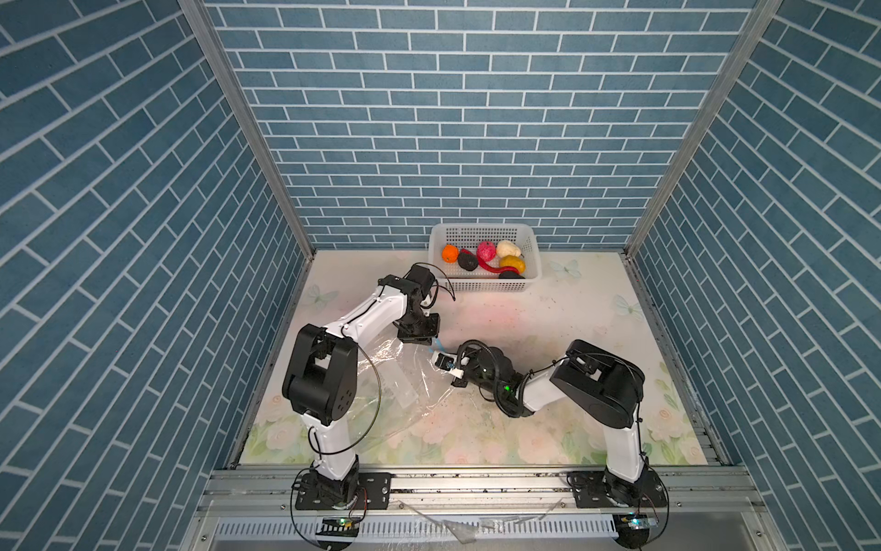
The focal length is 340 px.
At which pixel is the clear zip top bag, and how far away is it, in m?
(402, 382), 0.910 m
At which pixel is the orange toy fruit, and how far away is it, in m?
(449, 253), 1.160 m
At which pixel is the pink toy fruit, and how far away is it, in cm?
(486, 250), 115.8 cm
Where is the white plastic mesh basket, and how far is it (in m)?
(449, 276), 1.163 m
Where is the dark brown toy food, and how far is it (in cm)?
(468, 261), 113.6 cm
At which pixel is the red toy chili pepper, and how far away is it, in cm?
(495, 270), 114.9 cm
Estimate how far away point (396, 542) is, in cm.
69.6
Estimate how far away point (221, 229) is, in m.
0.810
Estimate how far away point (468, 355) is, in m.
0.835
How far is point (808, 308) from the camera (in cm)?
63.7
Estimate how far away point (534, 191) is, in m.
1.078
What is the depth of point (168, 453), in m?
0.652
